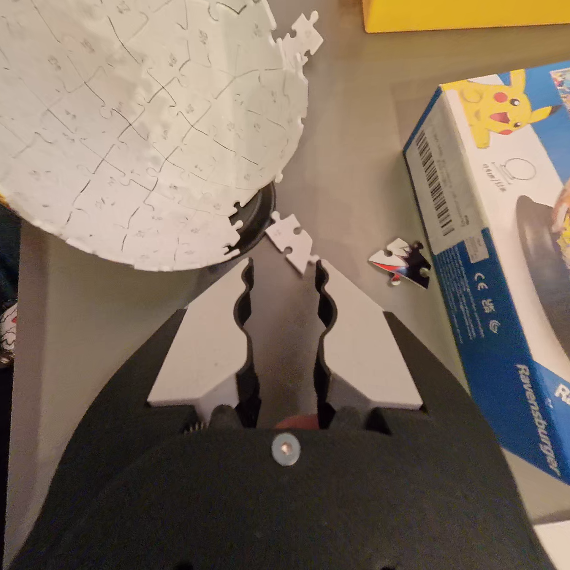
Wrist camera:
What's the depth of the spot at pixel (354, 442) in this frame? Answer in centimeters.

Looks like 5.1 cm.

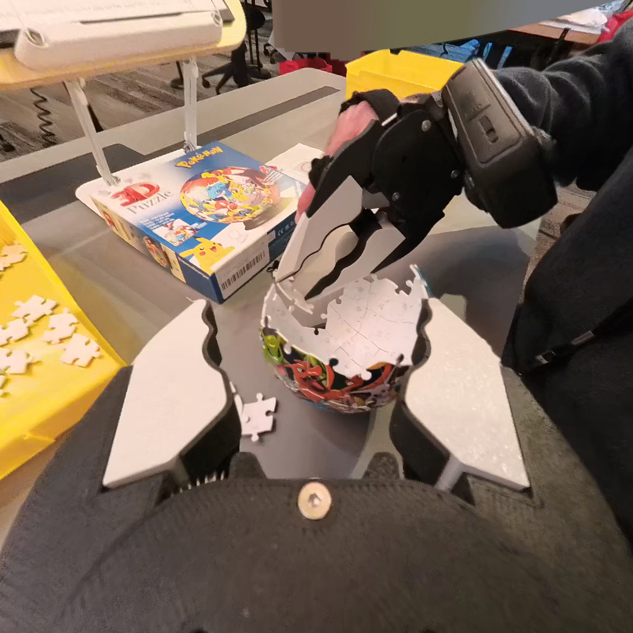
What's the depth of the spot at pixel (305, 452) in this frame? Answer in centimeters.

Looks like 21.3 cm.

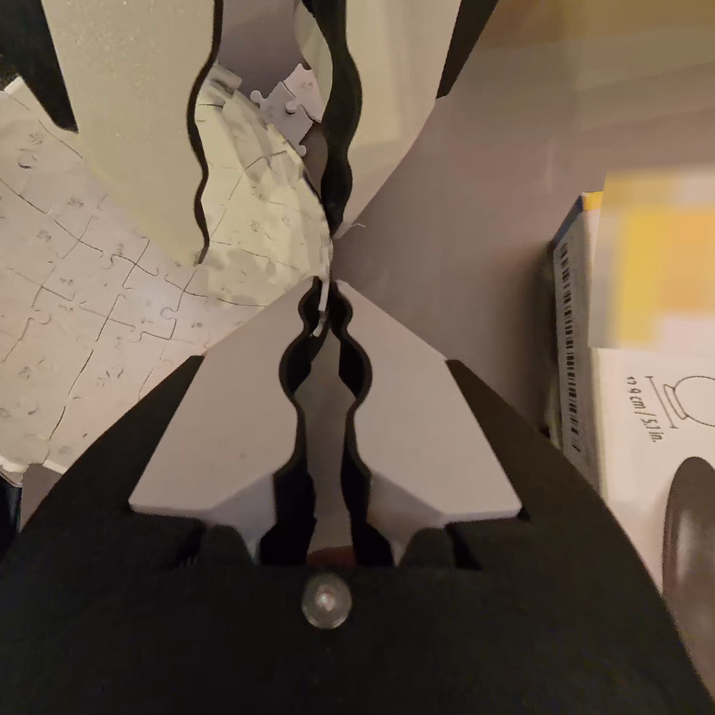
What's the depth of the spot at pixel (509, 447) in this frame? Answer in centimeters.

Looks like 7.9 cm.

